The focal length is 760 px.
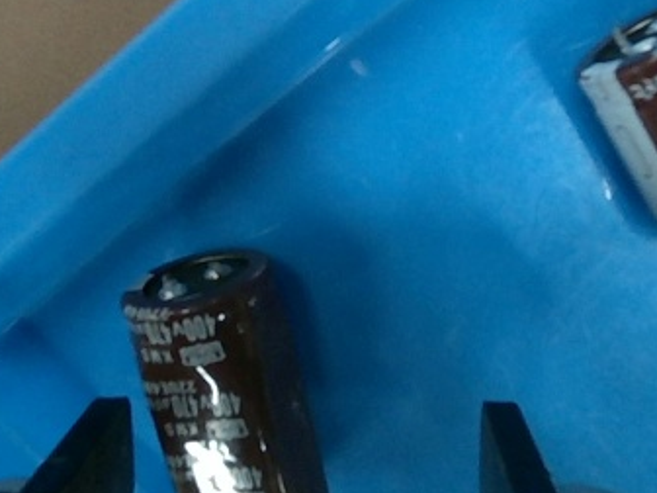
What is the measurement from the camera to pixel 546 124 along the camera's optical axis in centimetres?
14.5

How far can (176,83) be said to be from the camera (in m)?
0.120

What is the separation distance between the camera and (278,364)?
15.2cm

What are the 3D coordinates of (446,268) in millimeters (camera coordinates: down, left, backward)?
(4, -25, -159)

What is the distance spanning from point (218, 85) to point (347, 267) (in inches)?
2.12

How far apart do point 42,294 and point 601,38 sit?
0.127 m

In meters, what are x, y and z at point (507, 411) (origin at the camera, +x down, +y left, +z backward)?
(0.032, -0.035, -0.151)

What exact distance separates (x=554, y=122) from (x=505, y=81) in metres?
0.013

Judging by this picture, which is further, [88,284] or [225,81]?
[88,284]

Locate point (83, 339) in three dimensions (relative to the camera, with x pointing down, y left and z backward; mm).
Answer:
(20, 54, -173)

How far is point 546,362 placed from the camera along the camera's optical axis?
16.4 centimetres

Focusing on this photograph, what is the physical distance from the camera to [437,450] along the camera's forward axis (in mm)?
175

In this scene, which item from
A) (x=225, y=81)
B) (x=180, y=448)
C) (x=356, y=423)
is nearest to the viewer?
(x=225, y=81)

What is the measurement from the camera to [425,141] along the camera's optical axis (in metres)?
0.149

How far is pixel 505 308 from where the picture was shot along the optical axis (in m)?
0.161

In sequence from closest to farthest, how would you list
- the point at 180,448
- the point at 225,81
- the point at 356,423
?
the point at 225,81, the point at 180,448, the point at 356,423

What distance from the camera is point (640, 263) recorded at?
15.4 centimetres

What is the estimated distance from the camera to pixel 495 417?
0.488 feet

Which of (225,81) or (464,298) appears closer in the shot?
(225,81)

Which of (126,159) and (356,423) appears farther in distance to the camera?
(356,423)

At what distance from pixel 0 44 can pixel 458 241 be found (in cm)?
10.3

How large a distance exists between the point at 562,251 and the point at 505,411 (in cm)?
3.4

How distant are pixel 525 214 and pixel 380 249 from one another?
0.030m
